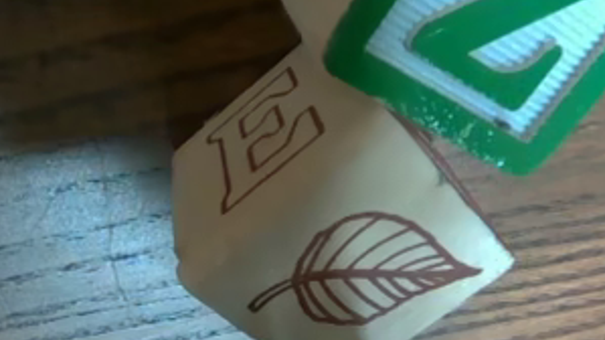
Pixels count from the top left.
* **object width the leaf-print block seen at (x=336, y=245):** 3.1 cm
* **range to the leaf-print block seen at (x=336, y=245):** 7.4 cm
